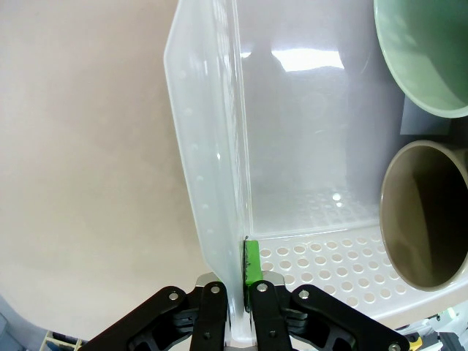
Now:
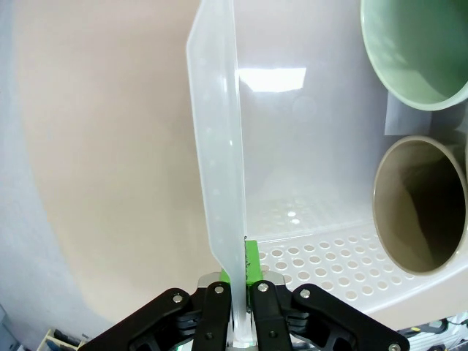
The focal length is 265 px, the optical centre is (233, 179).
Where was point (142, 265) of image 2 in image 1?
[25, 282]
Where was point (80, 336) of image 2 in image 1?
[76, 336]
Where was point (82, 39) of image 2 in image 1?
out of view
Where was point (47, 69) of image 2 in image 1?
out of view
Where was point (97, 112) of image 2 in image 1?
out of view
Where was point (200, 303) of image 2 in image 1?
on the gripper
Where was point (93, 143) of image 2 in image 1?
out of view
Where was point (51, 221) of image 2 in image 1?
out of view
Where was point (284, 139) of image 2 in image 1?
[50, 178]
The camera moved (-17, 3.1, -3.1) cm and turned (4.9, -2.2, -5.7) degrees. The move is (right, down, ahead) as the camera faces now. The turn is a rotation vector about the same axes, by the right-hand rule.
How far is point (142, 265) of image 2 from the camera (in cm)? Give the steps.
Match in image 1: (25, 282)
Lens distortion: too large to triangulate
Depth ≈ 27.5 cm
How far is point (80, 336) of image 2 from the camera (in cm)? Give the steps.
Match in image 1: (76, 336)
Lens distortion: too large to triangulate
Depth ≈ 204.6 cm
